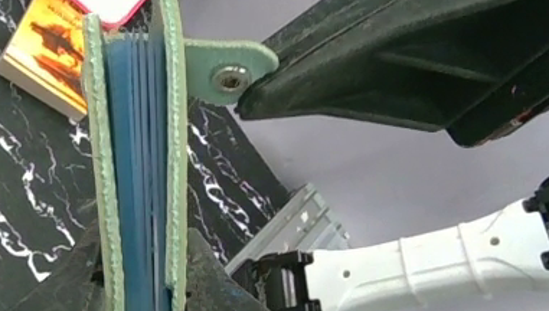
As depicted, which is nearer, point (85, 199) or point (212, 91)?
point (212, 91)

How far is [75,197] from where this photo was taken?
61.0cm

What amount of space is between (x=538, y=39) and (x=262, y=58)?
0.080 m

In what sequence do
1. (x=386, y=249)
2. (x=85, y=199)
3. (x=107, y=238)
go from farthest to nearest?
(x=85, y=199) → (x=386, y=249) → (x=107, y=238)

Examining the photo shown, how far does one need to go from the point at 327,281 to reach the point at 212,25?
422 mm

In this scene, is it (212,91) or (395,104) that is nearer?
(212,91)

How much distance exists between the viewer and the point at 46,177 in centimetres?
59.7

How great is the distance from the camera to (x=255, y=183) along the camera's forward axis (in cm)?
83.3

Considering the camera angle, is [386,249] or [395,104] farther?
[386,249]

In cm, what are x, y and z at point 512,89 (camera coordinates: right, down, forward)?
(6.8, -1.9, 19.7)

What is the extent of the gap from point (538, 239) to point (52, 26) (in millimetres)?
511

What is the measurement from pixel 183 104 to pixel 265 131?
0.767m

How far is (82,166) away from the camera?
63.6 centimetres

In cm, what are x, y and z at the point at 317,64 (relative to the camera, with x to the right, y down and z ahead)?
(1.0, -2.2, 15.7)

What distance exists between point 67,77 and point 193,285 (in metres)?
0.592

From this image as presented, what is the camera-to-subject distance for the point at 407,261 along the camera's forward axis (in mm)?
551

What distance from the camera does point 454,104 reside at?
0.667 ft

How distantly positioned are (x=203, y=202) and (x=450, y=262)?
0.307 meters

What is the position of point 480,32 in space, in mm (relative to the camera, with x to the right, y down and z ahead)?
(56, -34, 187)

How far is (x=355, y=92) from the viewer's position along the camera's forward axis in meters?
0.182

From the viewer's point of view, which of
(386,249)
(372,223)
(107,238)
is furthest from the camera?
(372,223)

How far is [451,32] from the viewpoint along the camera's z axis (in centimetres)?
18.0

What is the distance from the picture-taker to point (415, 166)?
81.8 cm
